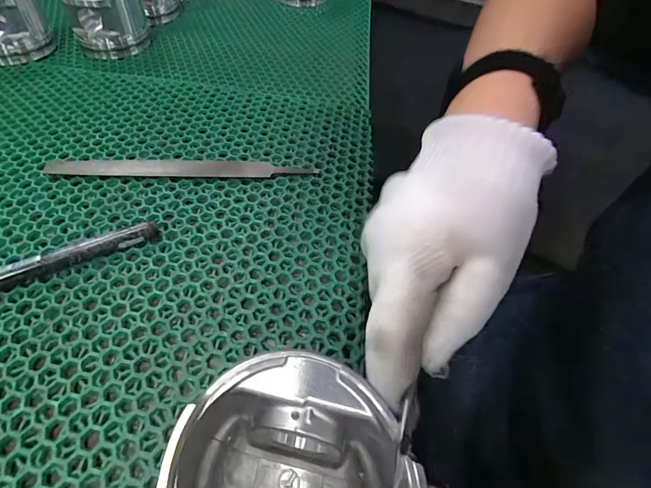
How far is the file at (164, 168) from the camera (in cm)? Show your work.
Edge pixels: (42, 168), (316, 168)
Real size ≈ 24.9 cm
Size in pixels = 316 − 42 = 274 px
Focal length ≈ 370 px
Depth = focal length × real size / size in pixels = 370 × 24.9 / 274 = 33.6 cm
